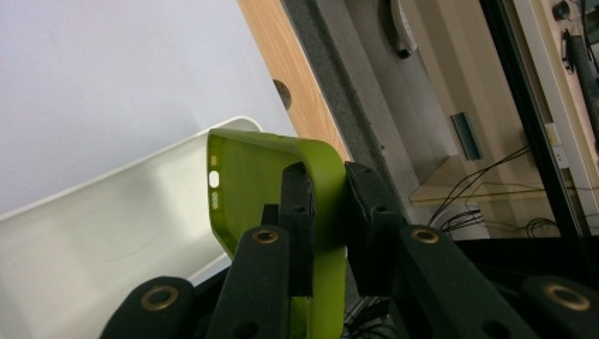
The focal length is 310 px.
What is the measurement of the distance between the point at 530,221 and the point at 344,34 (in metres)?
1.181

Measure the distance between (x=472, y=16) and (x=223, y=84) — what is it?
114.0cm

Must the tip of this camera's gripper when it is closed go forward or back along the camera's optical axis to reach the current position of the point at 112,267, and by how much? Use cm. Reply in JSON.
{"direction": "forward", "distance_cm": 15.9}

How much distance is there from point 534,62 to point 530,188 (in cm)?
47.7

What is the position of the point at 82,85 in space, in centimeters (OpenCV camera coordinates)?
(-20.0, -7.8, 28.2)

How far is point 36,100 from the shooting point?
259 millimetres

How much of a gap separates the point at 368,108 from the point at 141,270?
142.1cm

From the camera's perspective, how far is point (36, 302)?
0.781 feet

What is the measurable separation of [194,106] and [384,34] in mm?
1696

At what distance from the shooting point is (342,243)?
0.094 meters

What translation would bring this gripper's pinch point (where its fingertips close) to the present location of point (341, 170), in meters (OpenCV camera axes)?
(0.004, -0.006, -0.018)

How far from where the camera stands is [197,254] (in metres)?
0.316

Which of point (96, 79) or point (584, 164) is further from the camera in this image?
point (584, 164)

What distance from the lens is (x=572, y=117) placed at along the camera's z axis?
1038mm

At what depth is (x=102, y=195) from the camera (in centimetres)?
27.6

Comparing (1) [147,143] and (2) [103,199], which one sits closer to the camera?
(2) [103,199]

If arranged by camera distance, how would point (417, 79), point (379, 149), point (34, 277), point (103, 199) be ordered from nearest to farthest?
point (34, 277)
point (103, 199)
point (379, 149)
point (417, 79)

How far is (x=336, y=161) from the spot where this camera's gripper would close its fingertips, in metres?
0.020

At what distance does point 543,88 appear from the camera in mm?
1038

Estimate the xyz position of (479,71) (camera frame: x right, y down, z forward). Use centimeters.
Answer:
(69.5, -37.6, 117.3)

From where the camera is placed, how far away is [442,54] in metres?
1.240

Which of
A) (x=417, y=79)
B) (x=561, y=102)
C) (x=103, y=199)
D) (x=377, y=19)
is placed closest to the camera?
(x=103, y=199)

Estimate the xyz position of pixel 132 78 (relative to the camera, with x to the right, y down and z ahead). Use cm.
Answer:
(-16.9, -9.2, 30.9)

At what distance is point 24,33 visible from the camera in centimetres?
26.3

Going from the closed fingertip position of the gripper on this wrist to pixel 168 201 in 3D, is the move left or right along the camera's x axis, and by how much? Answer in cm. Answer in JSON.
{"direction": "left", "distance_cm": 14.0}

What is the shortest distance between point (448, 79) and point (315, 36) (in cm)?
61.4

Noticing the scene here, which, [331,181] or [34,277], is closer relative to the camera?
[331,181]
